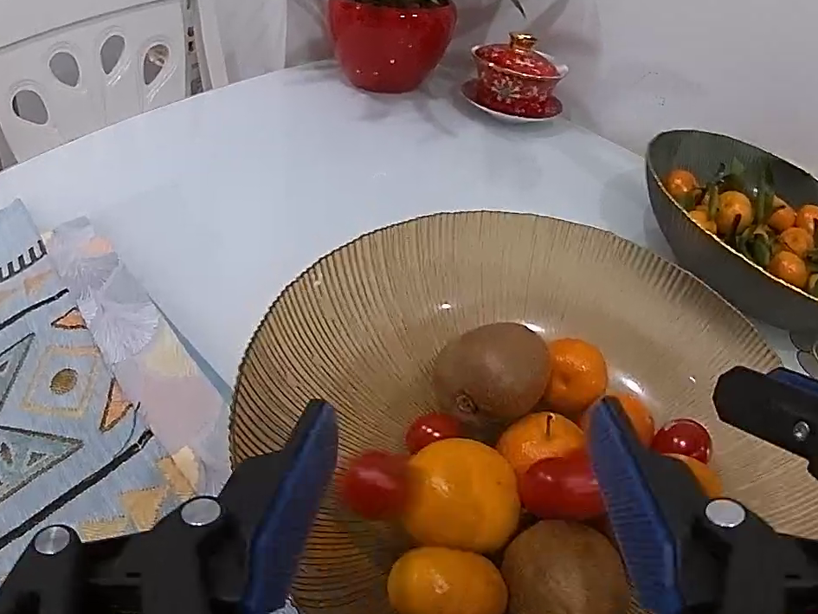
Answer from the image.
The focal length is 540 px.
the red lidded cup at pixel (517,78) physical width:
0.092 meters
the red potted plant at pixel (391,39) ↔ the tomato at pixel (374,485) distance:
0.495 meters
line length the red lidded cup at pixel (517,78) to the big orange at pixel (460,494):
0.454 meters
